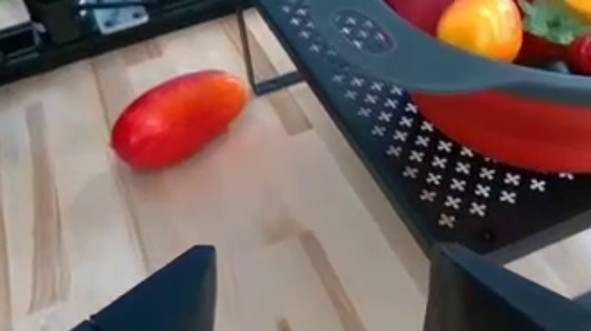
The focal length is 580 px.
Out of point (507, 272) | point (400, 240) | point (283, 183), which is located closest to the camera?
point (507, 272)

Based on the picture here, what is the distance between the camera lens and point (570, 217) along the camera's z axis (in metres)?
0.26

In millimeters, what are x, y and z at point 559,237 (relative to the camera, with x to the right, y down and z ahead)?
(116, 32, 258)

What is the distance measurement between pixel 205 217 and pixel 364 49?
260 millimetres

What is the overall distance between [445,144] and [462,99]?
54 mm

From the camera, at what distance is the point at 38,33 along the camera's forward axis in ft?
1.93

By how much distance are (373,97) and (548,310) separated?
25.1 cm

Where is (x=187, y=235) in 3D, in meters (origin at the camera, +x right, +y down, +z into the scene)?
(-0.081, 0.052, 0.434)

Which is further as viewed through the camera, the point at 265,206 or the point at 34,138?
the point at 34,138

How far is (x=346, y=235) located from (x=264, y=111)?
153mm

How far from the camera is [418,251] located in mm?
408

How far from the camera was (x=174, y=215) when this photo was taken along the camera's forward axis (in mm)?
449

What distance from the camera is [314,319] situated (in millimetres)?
380

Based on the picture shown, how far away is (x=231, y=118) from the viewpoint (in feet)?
1.63

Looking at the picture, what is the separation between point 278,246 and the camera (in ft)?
1.38

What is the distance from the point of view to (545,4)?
226 millimetres

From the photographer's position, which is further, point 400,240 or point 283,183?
point 283,183

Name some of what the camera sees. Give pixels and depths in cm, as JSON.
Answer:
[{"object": "red fruit", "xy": [178, 115], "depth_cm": 46.0}]
